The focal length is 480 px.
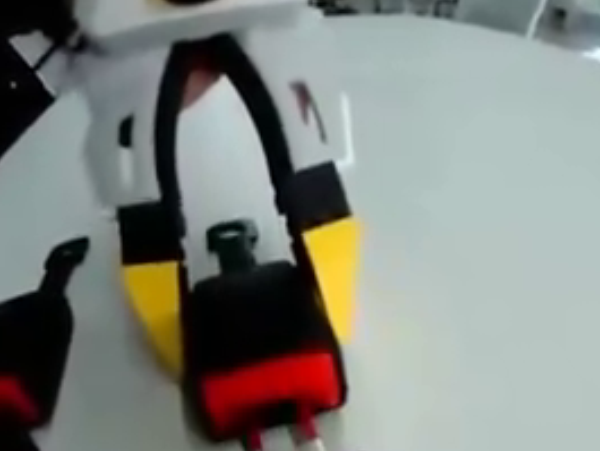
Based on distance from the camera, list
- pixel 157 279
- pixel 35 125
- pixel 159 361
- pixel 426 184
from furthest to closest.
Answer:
pixel 35 125 → pixel 426 184 → pixel 159 361 → pixel 157 279

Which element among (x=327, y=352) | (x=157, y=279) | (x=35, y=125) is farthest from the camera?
(x=35, y=125)

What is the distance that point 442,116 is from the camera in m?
0.451

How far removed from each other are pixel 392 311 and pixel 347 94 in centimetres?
38.9

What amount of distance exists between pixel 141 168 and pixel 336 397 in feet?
0.341

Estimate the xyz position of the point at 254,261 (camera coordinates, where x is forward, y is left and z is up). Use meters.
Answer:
(0.235, 0.022, -0.018)

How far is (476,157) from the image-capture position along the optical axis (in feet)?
1.169

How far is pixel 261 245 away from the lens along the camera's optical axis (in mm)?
261

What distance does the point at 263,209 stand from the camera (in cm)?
29.9

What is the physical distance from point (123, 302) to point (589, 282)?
23.9 cm

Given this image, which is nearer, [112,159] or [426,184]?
[112,159]

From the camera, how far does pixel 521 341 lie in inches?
7.17

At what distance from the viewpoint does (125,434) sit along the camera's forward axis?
15.8cm

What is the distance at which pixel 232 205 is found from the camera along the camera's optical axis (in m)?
0.310

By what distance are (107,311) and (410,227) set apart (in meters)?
0.169

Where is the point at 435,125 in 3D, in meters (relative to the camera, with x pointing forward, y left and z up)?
(0.427, -0.122, 0.097)

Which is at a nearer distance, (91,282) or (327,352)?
(327,352)

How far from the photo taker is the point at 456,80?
0.600 m

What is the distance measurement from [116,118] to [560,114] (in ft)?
1.582

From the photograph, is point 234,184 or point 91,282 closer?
point 91,282

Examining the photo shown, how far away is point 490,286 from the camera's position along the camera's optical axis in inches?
8.48

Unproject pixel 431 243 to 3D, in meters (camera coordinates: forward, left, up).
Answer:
(0.250, -0.070, -0.008)

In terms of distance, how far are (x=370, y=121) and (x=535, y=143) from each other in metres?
0.151
